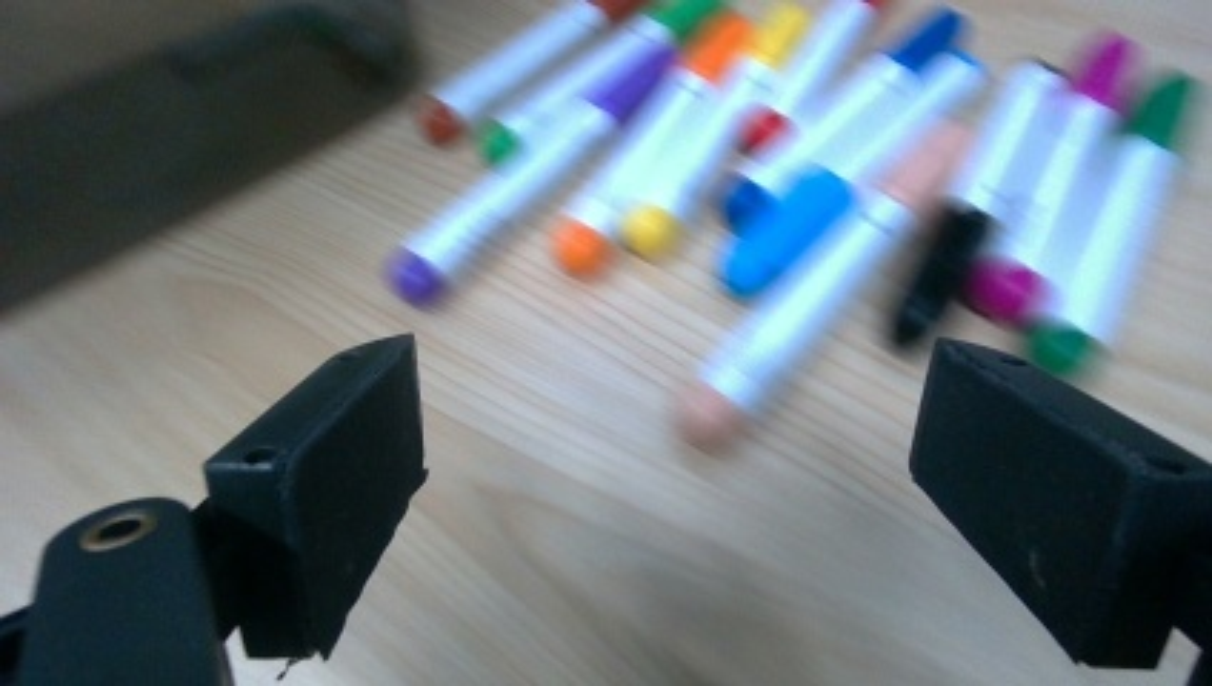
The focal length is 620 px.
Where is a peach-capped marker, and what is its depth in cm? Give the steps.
Pixel: (776, 335)
Edge pixels: (801, 261), (846, 301)
Size in pixels = sqrt((846 - 801)**2 + (301 - 261)**2) = 60 px
Actual size ~ 1.5 cm
Distance = focal length * actual size / size in pixels = 620 * 1.5 / 60 = 15.5 cm
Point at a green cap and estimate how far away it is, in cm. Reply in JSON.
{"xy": [1156, 121], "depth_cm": 18.7}
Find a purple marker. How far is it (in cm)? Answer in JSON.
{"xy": [435, 252], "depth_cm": 17.2}
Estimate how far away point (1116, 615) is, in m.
0.062
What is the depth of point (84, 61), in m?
0.272
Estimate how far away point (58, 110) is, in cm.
25.1
